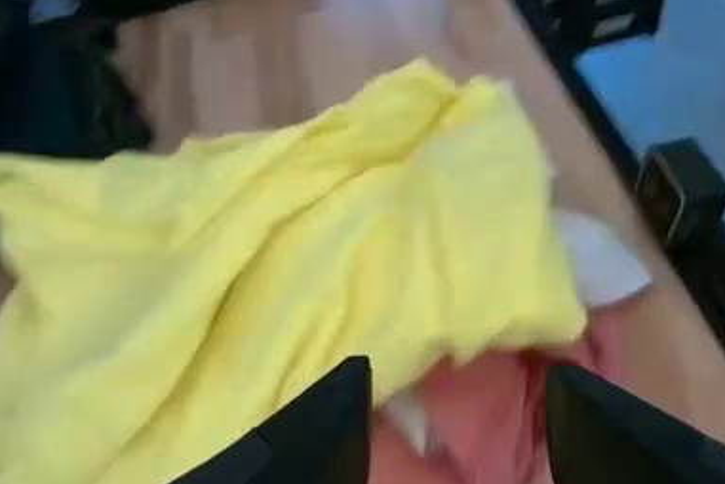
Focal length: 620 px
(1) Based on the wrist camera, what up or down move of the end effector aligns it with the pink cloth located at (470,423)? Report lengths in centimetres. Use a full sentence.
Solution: To bring the jaws onto the pink cloth located at (470,423) vertically in the wrist view, the gripper should travel 10.4 centimeters down.
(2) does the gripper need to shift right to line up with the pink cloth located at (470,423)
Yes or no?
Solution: Yes.
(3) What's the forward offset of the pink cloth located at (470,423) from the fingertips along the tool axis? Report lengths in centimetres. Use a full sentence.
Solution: Depth-wise, along the approach, the pink cloth located at (470,423) lies in front of the fingers by 15.6 centimeters.
